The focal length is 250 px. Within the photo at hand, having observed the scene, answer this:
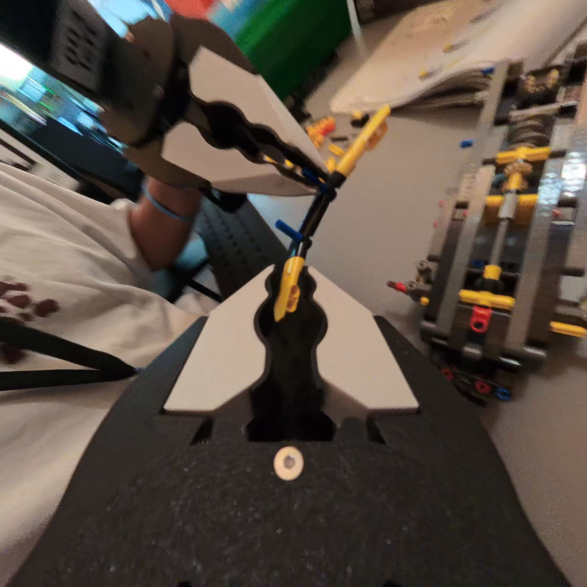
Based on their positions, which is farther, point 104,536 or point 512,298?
point 512,298

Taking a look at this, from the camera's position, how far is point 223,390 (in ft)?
0.22

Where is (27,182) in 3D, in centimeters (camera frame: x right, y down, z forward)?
(-29.6, -12.3, 27.3)

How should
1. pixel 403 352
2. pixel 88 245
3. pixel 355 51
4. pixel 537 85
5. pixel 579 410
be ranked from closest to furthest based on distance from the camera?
pixel 403 352
pixel 579 410
pixel 537 85
pixel 88 245
pixel 355 51

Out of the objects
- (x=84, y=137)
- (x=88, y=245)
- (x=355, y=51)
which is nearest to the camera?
(x=88, y=245)

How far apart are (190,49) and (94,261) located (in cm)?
22.7

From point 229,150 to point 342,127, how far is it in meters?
0.29

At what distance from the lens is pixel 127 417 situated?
0.202 feet

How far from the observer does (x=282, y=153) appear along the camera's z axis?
0.452 ft

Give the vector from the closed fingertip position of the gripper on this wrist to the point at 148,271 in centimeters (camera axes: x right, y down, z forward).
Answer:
(-24.1, -2.1, 26.0)

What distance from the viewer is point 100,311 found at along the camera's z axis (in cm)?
23.1

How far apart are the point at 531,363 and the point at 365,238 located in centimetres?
15.8

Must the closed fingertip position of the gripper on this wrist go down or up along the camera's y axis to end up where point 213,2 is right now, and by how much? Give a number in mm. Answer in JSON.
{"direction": "up", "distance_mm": 1171}

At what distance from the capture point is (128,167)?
128.7cm

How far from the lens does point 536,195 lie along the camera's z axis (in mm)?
137

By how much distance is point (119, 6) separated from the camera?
352.3 cm

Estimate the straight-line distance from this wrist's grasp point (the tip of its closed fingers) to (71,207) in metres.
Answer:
0.33

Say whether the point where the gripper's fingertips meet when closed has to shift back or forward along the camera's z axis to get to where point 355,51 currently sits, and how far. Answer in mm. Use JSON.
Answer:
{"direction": "forward", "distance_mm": 286}

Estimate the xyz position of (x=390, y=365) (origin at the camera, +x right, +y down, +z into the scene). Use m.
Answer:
(0.030, 0.022, 0.075)

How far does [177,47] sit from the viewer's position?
0.14m

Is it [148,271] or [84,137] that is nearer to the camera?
[148,271]

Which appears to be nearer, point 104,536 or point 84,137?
point 104,536

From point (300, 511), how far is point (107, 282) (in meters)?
0.29

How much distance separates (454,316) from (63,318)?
28.8 cm

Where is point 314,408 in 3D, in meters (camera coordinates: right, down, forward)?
(0.015, 0.084, 0.179)

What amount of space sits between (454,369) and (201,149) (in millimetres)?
198

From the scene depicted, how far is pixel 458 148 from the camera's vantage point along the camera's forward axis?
237 millimetres
